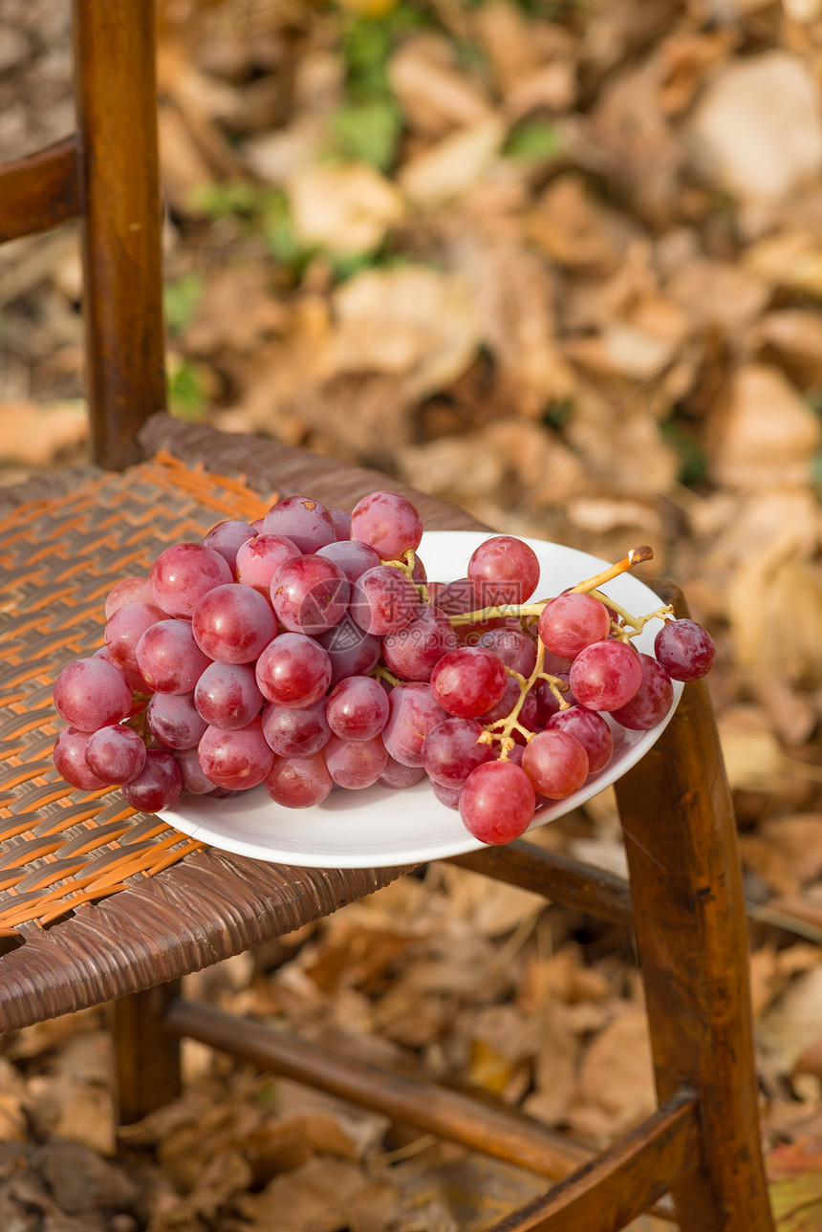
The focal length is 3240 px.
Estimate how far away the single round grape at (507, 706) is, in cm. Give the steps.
Endpoints: (513, 677), (485, 725)
Actual size ≈ 1.8 cm
Size in the image = √((513 − 485)² + (725 − 677)²) = 56 px
Depth = focal length × actual size / size in the image = 3240 × 1.8 / 56 = 104.1 cm
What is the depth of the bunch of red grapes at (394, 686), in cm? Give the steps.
Endpoints: (103, 607), (709, 666)
Actual size ≈ 19.1 cm
Size in the image = √((709 − 103)² + (666 − 607)²) = 609 px
Depth = focal length × actual size / size in the image = 3240 × 19.1 / 609 = 101.6 cm
